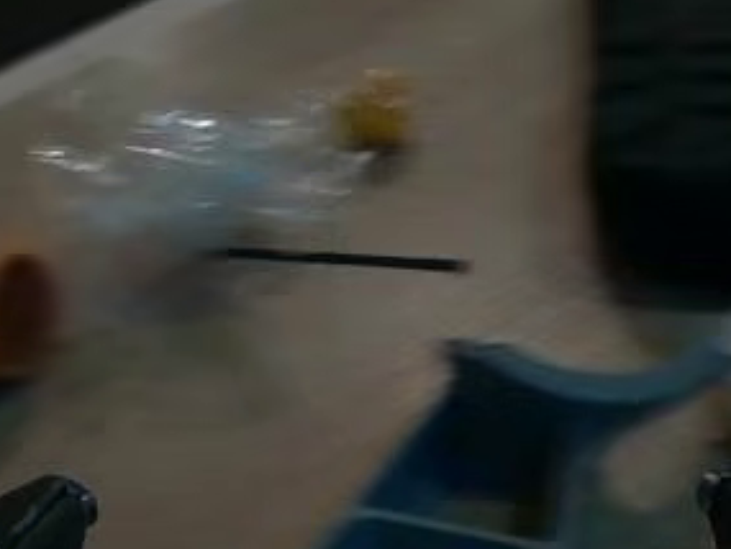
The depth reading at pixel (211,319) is 32 cm.
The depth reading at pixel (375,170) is 35 cm.
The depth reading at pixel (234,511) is 26 cm.
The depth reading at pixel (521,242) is 32 cm.
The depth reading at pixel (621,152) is 30 cm.
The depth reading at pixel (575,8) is 41 cm.
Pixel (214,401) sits 29 cm from the camera.
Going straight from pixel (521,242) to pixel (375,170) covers 6 cm.
